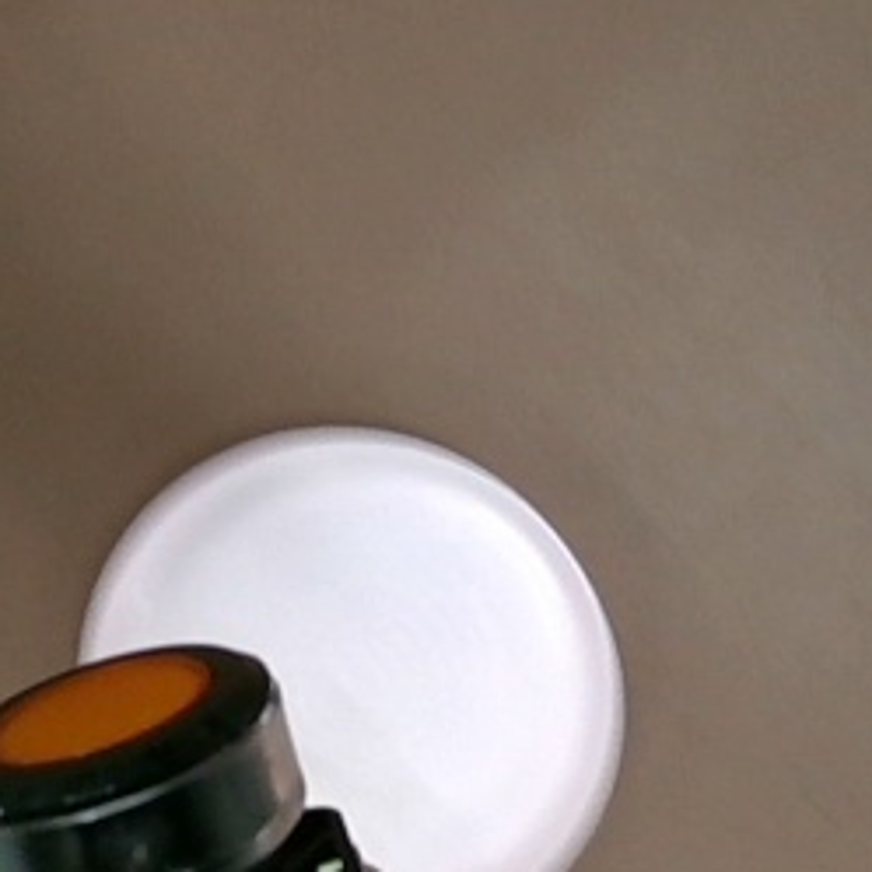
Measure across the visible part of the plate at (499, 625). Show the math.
Actual size: about 18.6 cm
Opposite edges: (179, 480), (599, 818)
Size in the image = sqrt((599 - 179)^2 + (818 - 480)^2) = 539 px
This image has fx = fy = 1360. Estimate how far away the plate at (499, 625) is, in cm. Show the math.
Depth = focal length * actual size / size in the image = 1360 * 18.6 / 539 = 46.9 cm
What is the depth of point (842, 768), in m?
0.468
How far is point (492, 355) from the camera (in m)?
0.464
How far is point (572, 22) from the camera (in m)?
0.448
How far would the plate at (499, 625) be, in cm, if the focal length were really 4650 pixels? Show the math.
Depth = focal length * actual size / size in the image = 4650 * 18.6 / 539 = 160.5 cm
